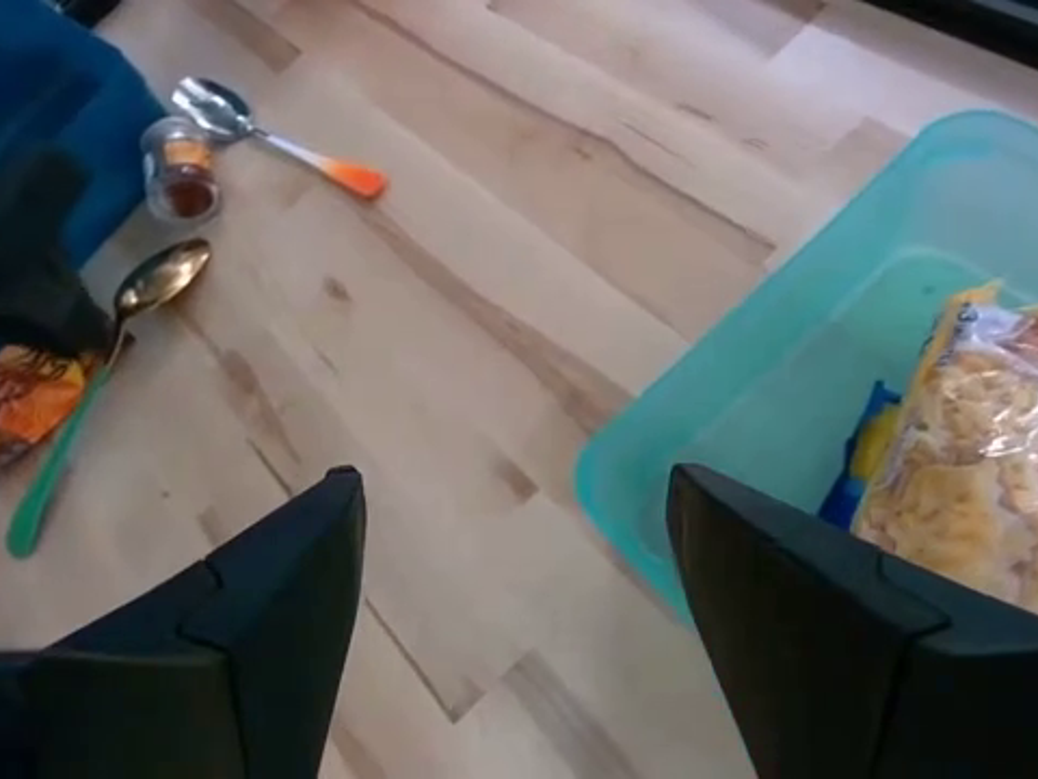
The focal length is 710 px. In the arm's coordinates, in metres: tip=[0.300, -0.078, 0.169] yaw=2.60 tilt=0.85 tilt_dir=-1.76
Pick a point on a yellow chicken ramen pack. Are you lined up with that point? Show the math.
Yellow chicken ramen pack: pixel (1021, 464)
Spot straight below the gripper: (671, 622)
Gap right in the image ≈ 0.100 m
Gap up in the image ≈ 0.028 m
Image right, in the arm's axes = (cos(yaw), sin(yaw)) = (cos(2.60), sin(2.60)) = (-0.857, 0.516)
Image up, in the arm's axes = (-sin(yaw), cos(yaw)) = (-0.516, -0.857)
Move = gap right × image right + gap up × image up = 0.100 × (-0.857, 0.516) + 0.028 × (-0.516, -0.857) = (-0.100, 0.028) m
Target = tip + move = (0.300, -0.078) + (-0.100, 0.028) = (0.200, -0.050) m
Distance to move = √((-0.100)² + 0.028²) = 0.104 m
Lined up (within 0.02 m)? 0.104 ≥ 0.02, so no
